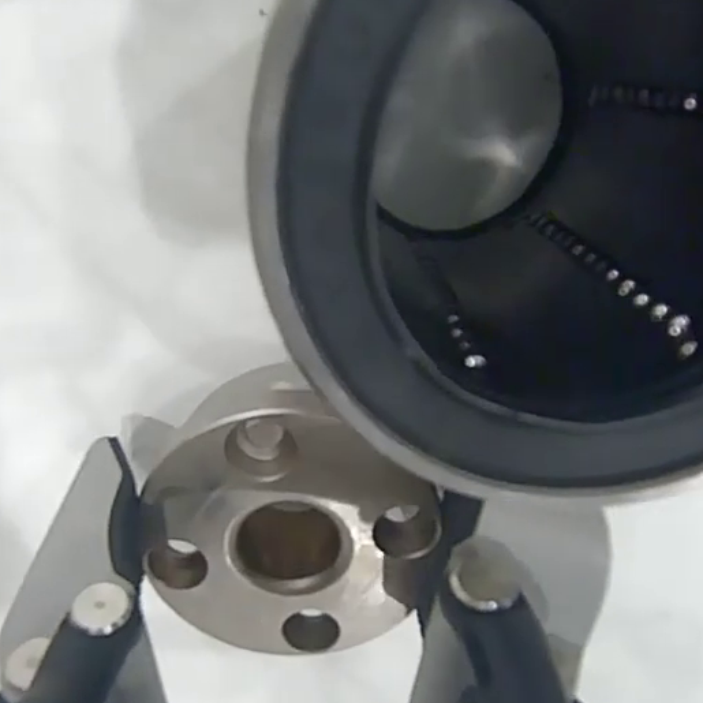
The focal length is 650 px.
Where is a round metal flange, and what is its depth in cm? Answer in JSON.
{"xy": [290, 539], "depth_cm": 11.5}
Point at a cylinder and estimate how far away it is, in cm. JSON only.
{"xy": [635, 113], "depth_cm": 7.6}
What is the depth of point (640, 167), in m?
0.074
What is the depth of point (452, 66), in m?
0.097
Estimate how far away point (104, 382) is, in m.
0.129
